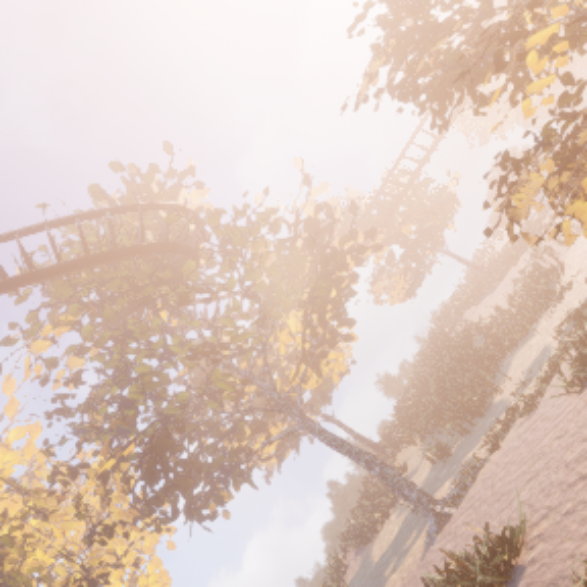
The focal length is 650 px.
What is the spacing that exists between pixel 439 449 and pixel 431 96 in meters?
21.4

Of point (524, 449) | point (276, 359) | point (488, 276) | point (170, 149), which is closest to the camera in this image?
point (524, 449)

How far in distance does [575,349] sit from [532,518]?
831 centimetres

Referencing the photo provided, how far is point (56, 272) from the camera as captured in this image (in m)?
21.0

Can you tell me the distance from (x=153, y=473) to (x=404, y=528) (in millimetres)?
11985

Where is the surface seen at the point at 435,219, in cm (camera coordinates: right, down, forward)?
(921, -451, 4377)

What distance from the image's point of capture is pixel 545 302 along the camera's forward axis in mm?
30193

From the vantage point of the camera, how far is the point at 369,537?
33.6 metres

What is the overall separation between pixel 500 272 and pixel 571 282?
15.7m

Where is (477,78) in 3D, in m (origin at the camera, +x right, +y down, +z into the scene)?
(2.94, -3.32, 11.07)

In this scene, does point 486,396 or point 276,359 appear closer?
point 486,396

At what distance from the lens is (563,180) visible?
9693 mm

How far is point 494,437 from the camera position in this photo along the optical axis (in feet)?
74.4

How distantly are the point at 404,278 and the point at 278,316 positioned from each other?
20.5 meters

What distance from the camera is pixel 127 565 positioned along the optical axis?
104 ft

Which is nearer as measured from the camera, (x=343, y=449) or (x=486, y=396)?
(x=343, y=449)

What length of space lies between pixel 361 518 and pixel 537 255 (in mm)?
17635

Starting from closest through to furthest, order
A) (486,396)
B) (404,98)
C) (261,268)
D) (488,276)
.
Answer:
(404,98), (261,268), (486,396), (488,276)

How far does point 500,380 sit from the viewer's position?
29449 mm

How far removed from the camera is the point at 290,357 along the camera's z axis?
40.4 metres

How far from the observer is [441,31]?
10828 millimetres

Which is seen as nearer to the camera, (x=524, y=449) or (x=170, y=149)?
(x=524, y=449)

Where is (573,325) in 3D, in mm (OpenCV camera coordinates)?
(9616, 1225, 22613)
